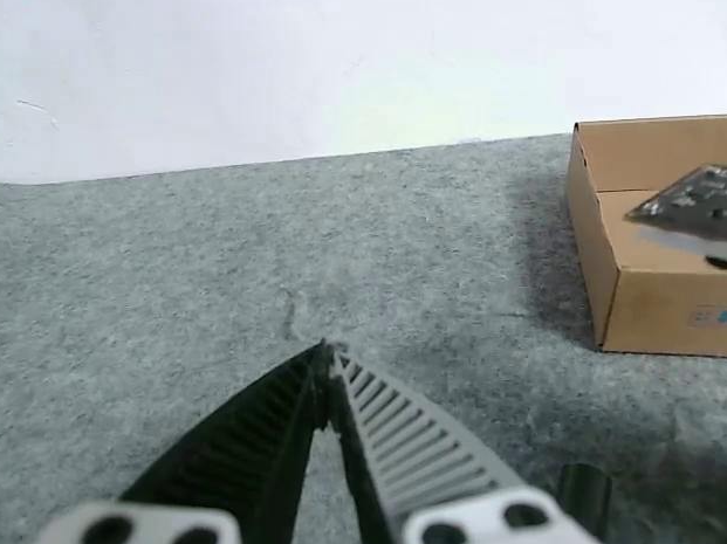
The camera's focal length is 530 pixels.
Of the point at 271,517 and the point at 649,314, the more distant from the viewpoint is the point at 649,314.
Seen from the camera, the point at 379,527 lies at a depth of 7.9 centimetres.
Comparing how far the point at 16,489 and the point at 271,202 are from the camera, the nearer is the point at 16,489.
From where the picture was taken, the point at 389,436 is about 9.7 centimetres away.
